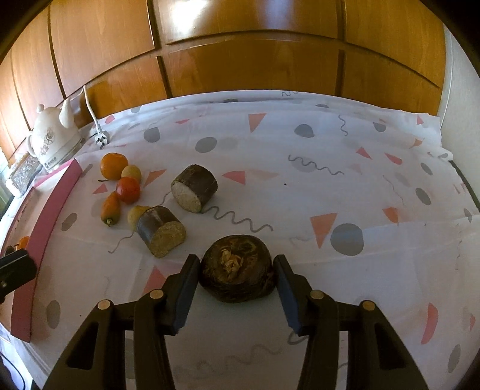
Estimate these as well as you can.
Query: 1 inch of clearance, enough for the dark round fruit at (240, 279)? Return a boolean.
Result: false
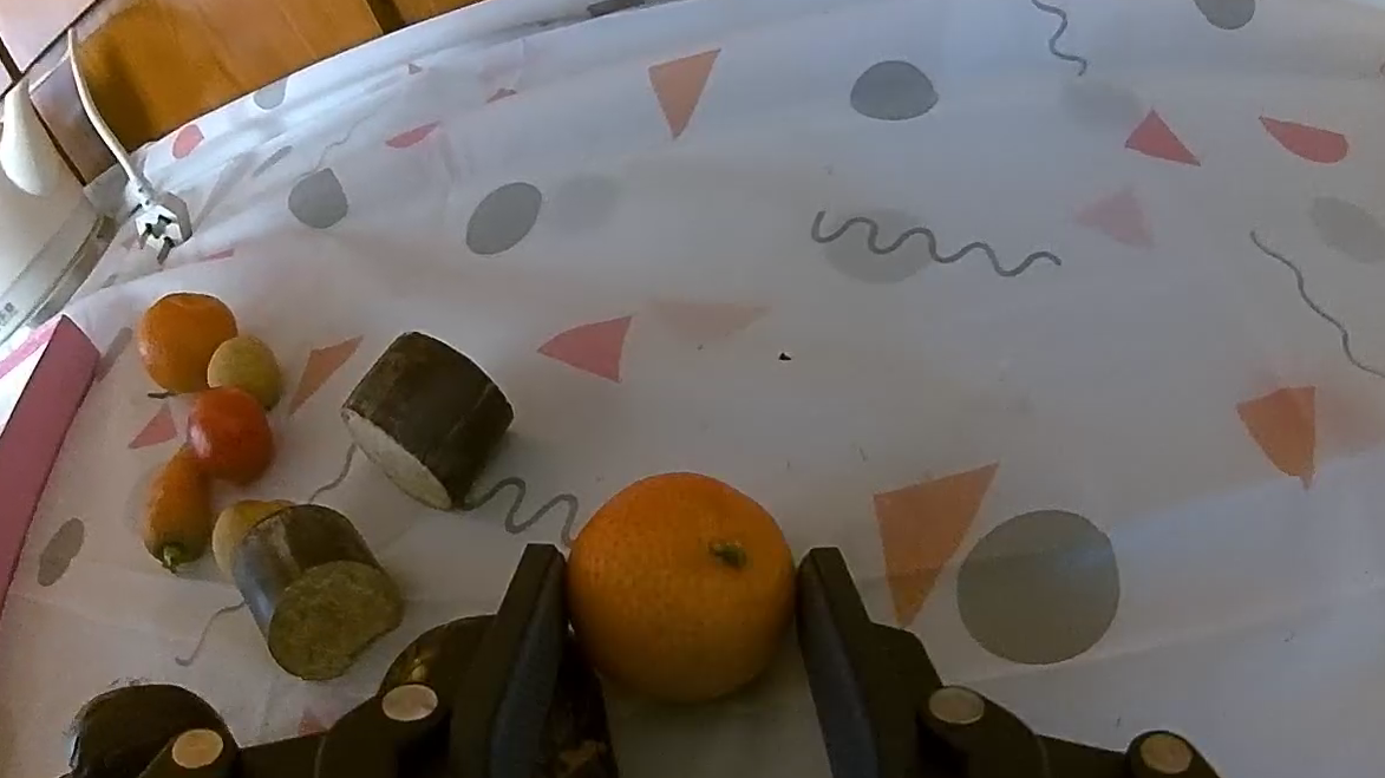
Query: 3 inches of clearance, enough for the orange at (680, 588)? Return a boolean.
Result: true
